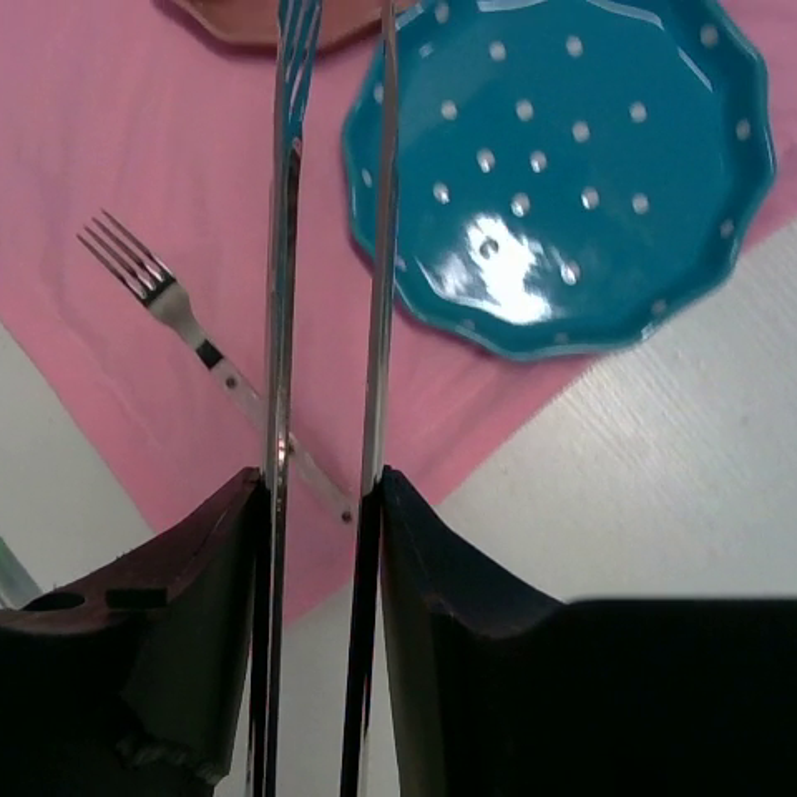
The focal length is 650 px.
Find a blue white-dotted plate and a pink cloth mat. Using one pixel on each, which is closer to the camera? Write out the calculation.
Blue white-dotted plate: pixel (565, 166), depth ~ 31.6 cm
Pink cloth mat: pixel (17, 133), depth ~ 36.0 cm
Compare the depths: 31.6 < 36.0
Closer: blue white-dotted plate
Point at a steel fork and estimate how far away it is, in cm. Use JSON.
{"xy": [175, 299], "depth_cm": 35.1}
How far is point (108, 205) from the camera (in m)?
0.354
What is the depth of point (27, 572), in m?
0.373
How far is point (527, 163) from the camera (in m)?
0.319
